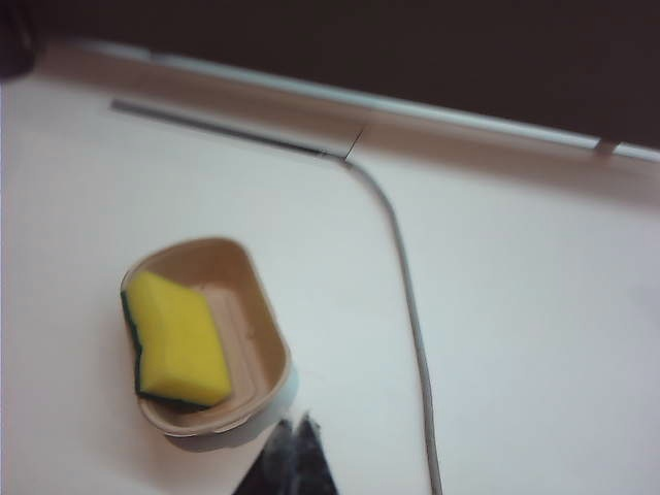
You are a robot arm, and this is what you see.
Less than 70 cm between the lens and the spot at pixel (x=371, y=448)?
A) No
B) Yes
B
what depth is the spot at pixel (x=227, y=396) at
A) 11.2 cm
B) 38.0 cm
C) 20.6 cm
D) 6.1 cm
B
From the camera, how far is the spot at pixel (x=150, y=432)?
A) 37.5 cm
B) 80.2 cm
A
